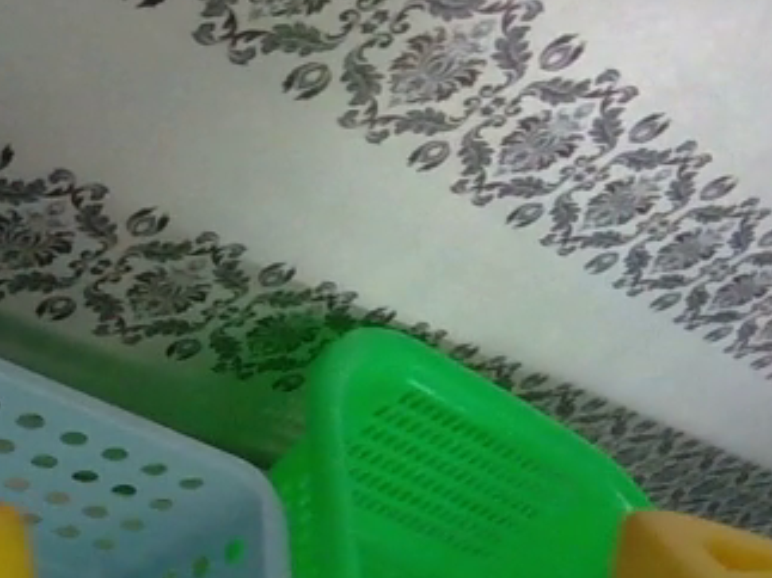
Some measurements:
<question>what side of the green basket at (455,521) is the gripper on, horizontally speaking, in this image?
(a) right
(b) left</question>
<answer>b</answer>
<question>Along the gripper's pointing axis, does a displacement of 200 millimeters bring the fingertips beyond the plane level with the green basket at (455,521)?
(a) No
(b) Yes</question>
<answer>a</answer>
